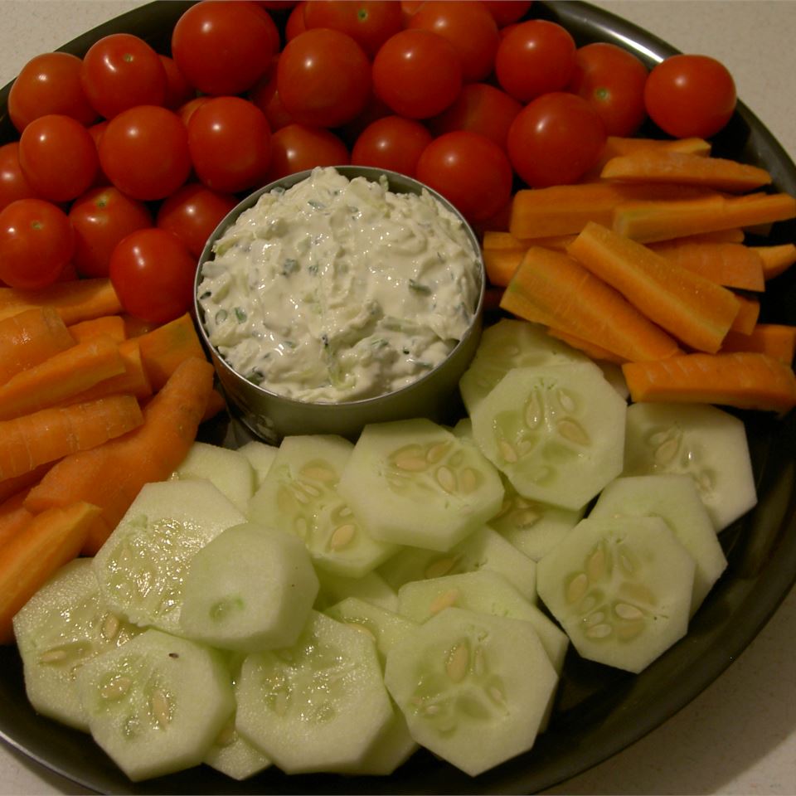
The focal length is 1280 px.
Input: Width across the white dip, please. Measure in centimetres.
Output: 7.9 centimetres
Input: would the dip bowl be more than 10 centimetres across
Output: Nope
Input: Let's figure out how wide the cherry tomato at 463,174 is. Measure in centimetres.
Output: 3.0 centimetres
